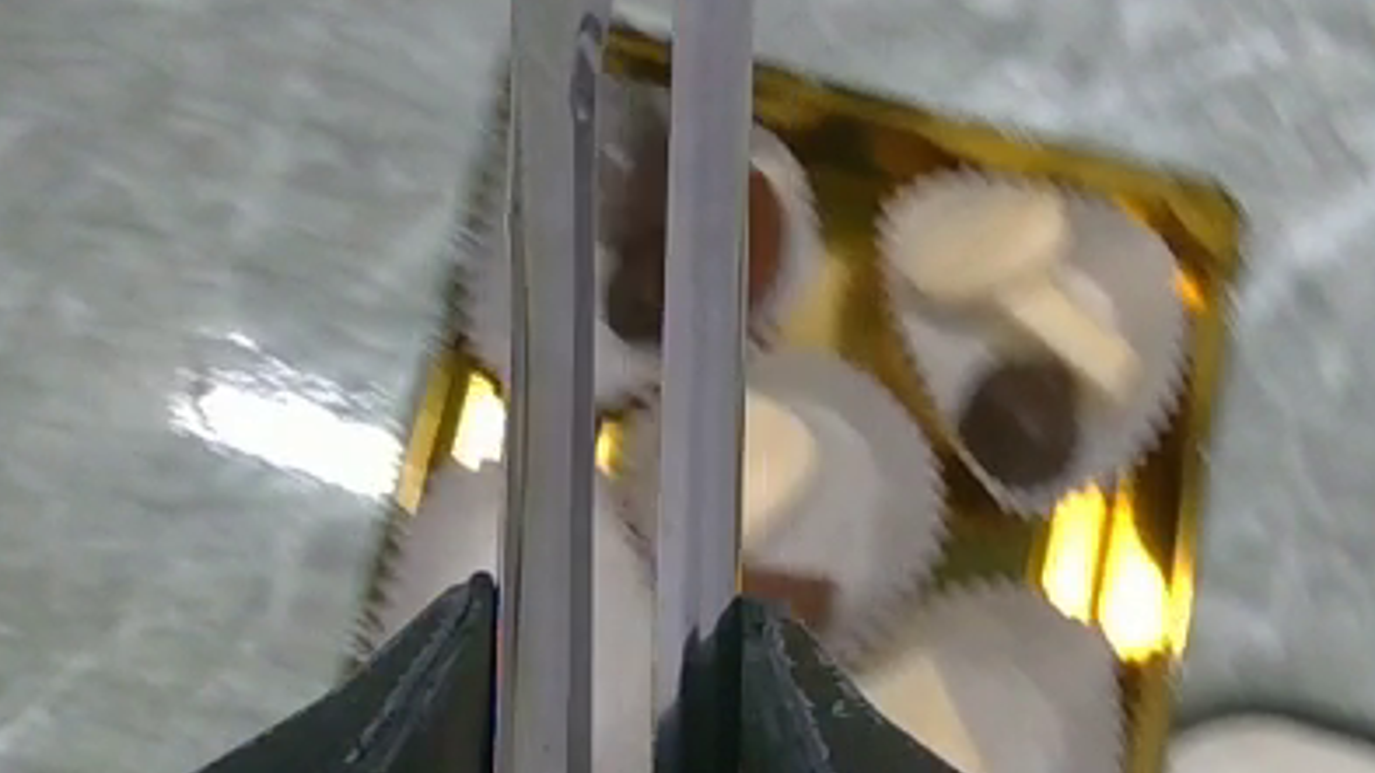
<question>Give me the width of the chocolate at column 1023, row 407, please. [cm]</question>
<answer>Roughly 3 cm.</answer>
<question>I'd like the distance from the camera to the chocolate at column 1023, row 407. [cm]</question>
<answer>Roughly 32 cm.</answer>
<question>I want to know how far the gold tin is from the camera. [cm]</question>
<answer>Roughly 32 cm.</answer>
